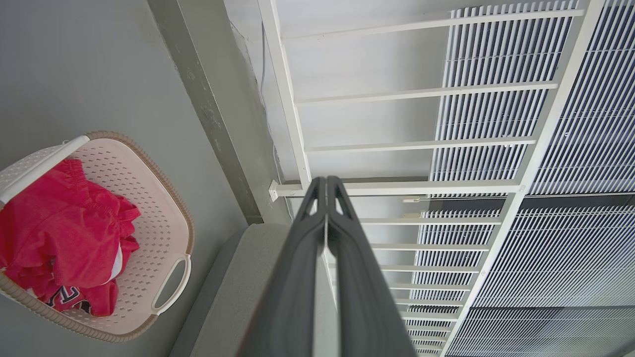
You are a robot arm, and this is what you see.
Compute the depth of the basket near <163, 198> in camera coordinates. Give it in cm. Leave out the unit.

45.6

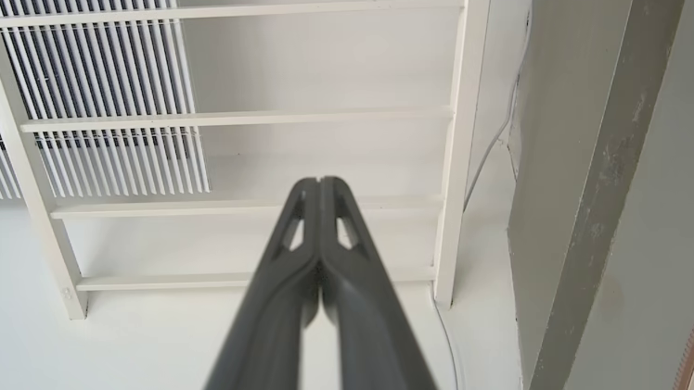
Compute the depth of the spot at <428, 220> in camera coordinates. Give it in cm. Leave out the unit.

109.3

